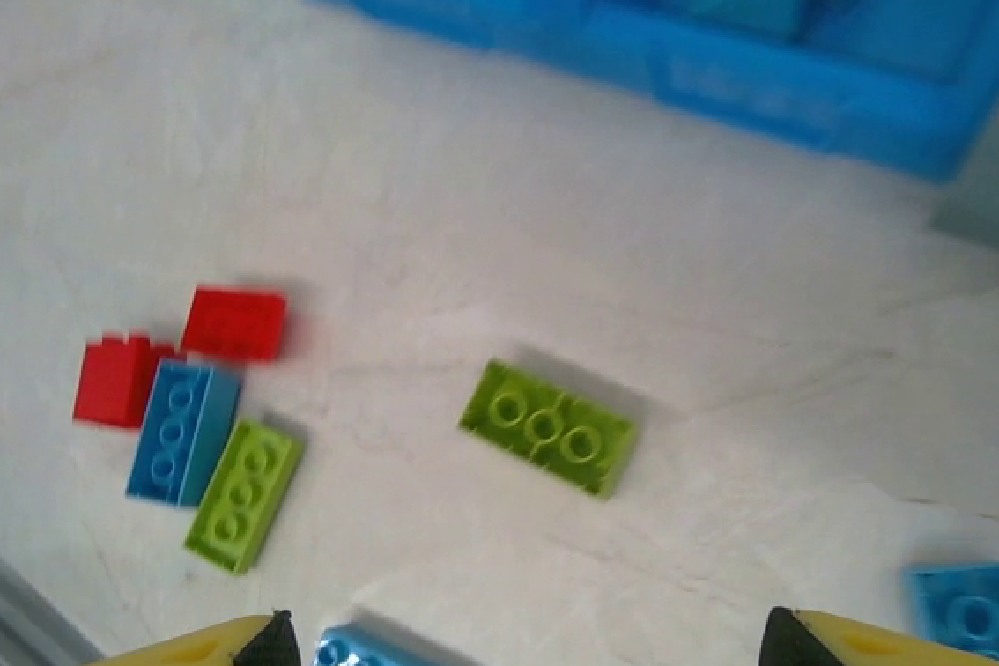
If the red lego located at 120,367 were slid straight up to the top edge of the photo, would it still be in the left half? yes
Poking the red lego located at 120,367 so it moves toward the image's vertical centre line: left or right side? left
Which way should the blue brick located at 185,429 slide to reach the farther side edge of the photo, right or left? right
